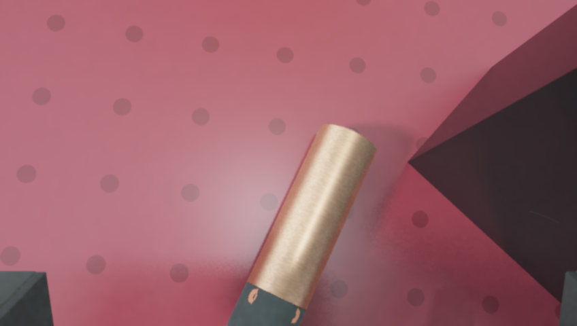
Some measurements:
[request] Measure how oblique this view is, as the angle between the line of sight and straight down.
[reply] 12°
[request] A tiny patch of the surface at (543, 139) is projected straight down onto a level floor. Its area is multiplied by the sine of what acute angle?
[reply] 0°
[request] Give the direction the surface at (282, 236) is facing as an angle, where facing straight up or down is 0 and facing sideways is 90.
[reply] 41°
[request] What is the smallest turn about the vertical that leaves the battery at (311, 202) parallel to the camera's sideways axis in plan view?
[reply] 65°
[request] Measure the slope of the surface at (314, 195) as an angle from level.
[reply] 19°
